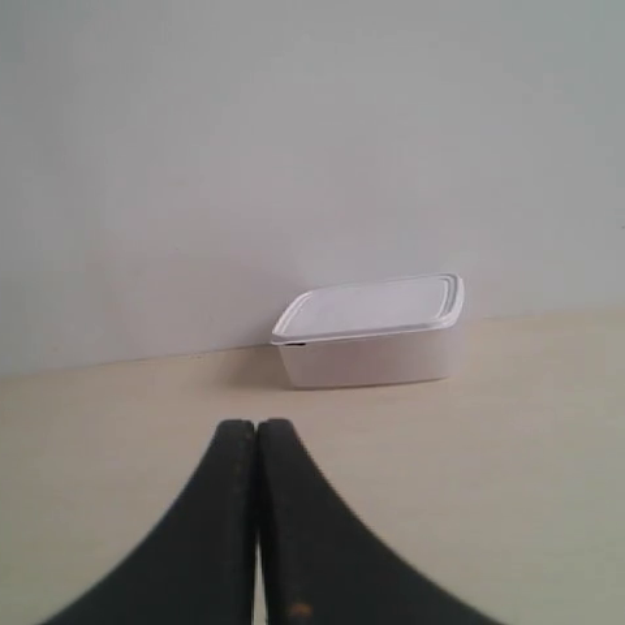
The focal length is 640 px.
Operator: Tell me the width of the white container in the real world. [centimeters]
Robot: about 17.7 centimeters
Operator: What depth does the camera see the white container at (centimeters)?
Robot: about 60.5 centimeters
